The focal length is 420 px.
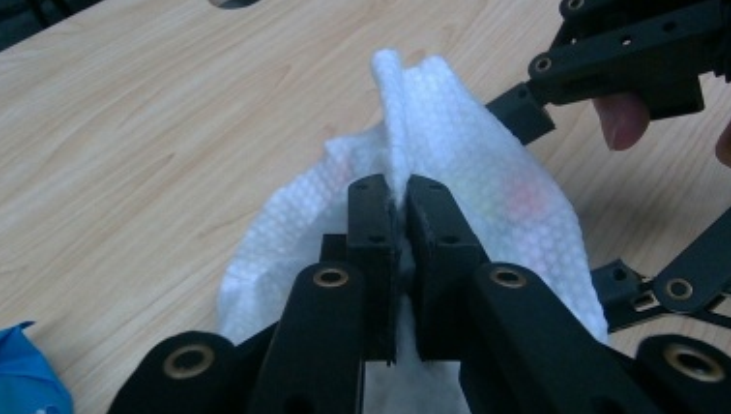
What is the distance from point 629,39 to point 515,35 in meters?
0.188

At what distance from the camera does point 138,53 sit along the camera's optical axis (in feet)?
0.978

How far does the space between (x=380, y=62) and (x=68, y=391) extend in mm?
182

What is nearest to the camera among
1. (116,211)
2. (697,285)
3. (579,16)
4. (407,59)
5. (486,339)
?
(486,339)

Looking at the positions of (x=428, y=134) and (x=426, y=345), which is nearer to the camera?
(x=426, y=345)

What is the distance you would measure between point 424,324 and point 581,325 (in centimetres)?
2.8

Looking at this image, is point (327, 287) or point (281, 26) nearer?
point (327, 287)

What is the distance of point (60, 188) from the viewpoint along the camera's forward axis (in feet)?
0.763

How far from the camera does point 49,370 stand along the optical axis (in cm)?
16.7

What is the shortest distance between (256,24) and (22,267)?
21.9cm

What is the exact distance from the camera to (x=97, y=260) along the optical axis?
0.207 m

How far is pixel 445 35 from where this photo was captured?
0.296m

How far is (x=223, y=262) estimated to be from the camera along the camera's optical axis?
8.05 inches

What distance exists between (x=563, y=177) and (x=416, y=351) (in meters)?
0.177

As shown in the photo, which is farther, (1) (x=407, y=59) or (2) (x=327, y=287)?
(1) (x=407, y=59)

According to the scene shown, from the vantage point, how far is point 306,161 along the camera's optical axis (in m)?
0.238

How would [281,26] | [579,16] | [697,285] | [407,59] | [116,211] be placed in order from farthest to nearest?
1. [281,26]
2. [407,59]
3. [116,211]
4. [579,16]
5. [697,285]

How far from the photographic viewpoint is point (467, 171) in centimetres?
10.5

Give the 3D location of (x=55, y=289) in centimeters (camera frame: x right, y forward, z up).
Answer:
(-15.0, 19.9, -4.0)

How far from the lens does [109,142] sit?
0.824 ft

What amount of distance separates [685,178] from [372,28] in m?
0.216

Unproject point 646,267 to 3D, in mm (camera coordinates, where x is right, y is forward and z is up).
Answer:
(130, 196, -28)

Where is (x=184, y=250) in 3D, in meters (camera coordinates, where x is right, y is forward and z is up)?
(-0.091, 0.209, -0.022)
